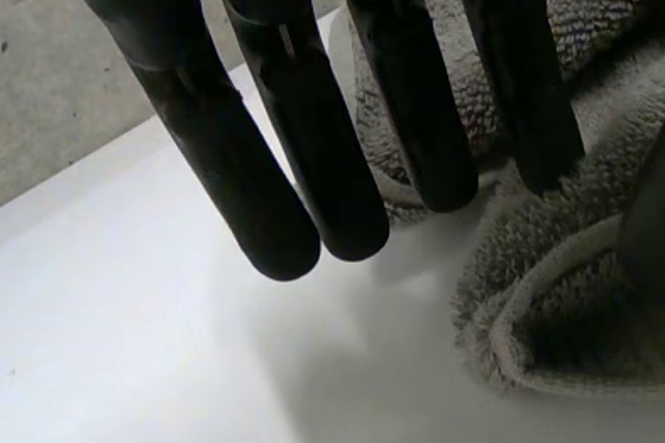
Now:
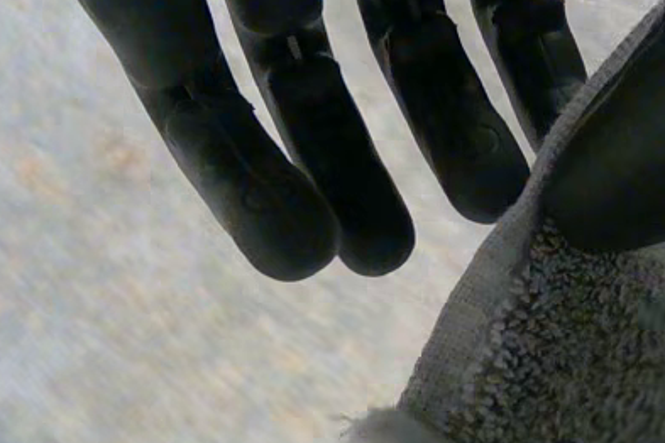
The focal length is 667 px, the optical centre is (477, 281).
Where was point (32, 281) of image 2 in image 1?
out of view
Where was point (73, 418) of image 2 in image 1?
out of view
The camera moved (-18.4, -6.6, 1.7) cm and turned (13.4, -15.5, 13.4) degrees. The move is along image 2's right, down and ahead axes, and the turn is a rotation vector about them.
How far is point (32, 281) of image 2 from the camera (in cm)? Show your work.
In image 1: out of view, so can't triangulate
Depth ≈ 51.5 cm
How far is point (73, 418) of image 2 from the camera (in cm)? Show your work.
In image 1: out of view, so can't triangulate
Depth ≈ 52.9 cm
